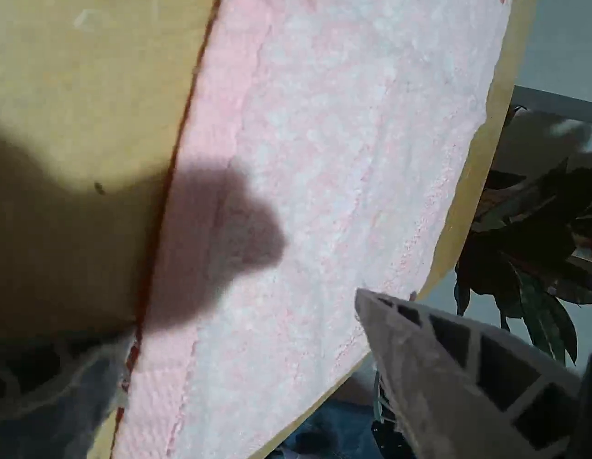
Input: Ranking the spot at pixel (47, 124) and the spot at pixel (104, 263) by distance from the camera, which comes out farther?
Output: The spot at pixel (104, 263).
Input: I'm trying to tell which is farther from the camera, the spot at pixel (551, 143) or the spot at pixel (576, 41).
Output: The spot at pixel (551, 143).
Input: What depth does the camera see the spot at pixel (136, 179) at?
Output: Approx. 95 millimetres.
Input: Depth estimate for the spot at pixel (229, 124), please.
Output: Approx. 110 millimetres.
Input: what is distance of the spot at pixel (279, 66) to the camera
Output: Approx. 116 millimetres.
